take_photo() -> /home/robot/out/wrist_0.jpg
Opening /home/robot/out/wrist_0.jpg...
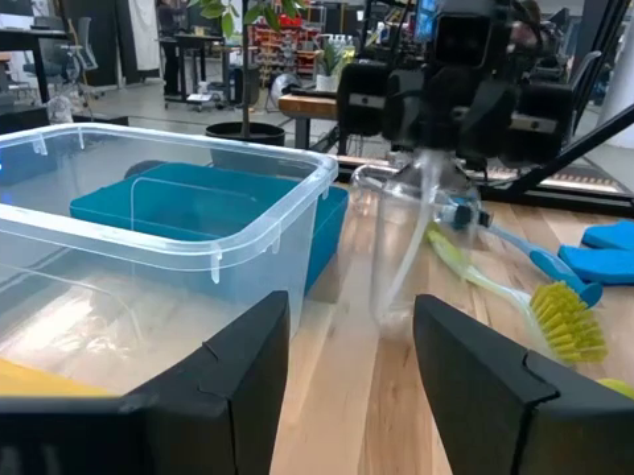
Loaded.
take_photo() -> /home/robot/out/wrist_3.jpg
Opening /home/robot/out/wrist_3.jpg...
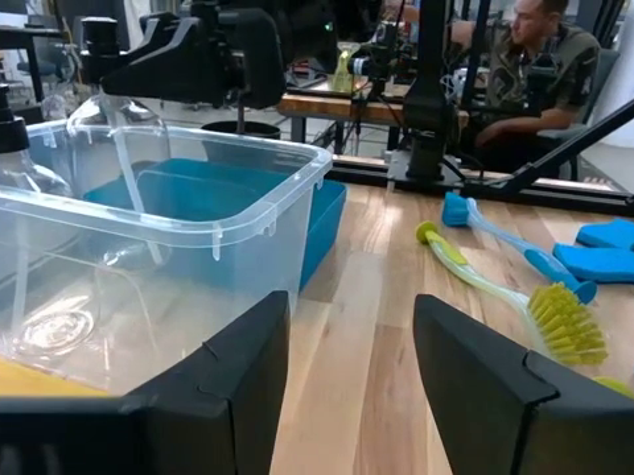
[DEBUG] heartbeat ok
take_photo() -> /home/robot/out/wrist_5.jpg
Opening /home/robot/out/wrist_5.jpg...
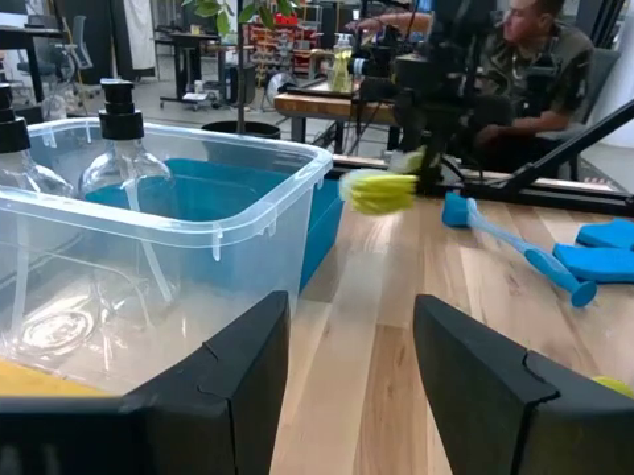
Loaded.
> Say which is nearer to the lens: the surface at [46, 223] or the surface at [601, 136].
the surface at [46, 223]
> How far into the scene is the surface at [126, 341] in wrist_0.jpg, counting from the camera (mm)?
about 271 millimetres
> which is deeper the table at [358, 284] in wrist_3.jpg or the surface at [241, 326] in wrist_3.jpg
the table at [358, 284] in wrist_3.jpg
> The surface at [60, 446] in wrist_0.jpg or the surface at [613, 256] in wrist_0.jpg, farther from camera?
the surface at [613, 256] in wrist_0.jpg
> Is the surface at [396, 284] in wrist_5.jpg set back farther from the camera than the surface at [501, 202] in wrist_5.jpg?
no
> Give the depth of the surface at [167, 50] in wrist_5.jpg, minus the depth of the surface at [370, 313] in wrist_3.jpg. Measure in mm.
3797 millimetres
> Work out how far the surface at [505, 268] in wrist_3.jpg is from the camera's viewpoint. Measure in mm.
about 492 millimetres
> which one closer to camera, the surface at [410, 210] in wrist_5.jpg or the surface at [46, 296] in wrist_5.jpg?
the surface at [46, 296] in wrist_5.jpg
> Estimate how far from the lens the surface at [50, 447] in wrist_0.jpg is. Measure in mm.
about 35 millimetres
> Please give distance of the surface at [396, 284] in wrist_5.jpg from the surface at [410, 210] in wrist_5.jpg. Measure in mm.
about 226 millimetres
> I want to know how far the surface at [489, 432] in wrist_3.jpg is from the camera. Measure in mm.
about 70 millimetres
